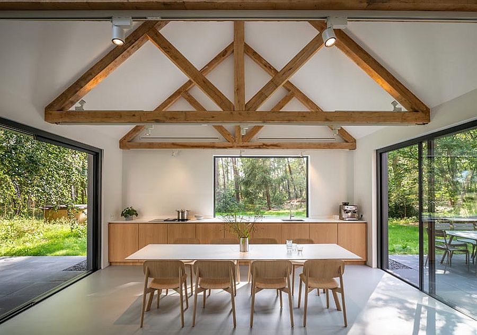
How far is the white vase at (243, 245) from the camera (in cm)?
424.6
